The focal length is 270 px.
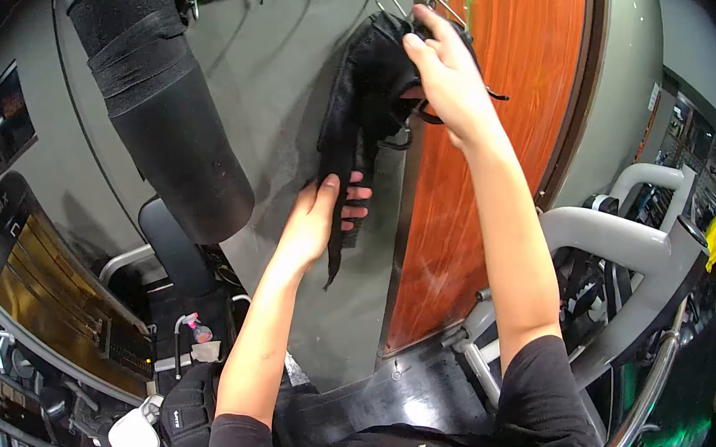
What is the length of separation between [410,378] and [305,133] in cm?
142.6

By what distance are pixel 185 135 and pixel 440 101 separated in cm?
21.7

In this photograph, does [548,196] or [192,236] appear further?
[548,196]

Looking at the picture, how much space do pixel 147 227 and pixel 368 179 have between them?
1.212m

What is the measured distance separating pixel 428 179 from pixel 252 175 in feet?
1.221

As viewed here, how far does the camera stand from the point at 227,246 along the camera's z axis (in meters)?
0.389

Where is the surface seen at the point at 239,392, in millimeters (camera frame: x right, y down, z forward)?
(-147, 214, 269)

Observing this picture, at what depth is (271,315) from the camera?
28.8 cm

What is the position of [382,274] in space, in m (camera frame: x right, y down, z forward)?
(0.057, 0.116, 0.612)

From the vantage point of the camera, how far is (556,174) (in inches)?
30.60

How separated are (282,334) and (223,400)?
13.3 cm

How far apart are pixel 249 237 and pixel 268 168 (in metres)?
0.121

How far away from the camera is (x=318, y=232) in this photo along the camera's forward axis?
29.1 cm

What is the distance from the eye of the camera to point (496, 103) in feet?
1.560

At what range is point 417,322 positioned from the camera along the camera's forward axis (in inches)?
46.17

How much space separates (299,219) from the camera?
29.7 cm

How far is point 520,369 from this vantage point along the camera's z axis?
21.8 centimetres

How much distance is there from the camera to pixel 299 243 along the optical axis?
293 millimetres

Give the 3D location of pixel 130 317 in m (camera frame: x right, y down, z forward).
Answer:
(-1.600, 0.662, 1.327)
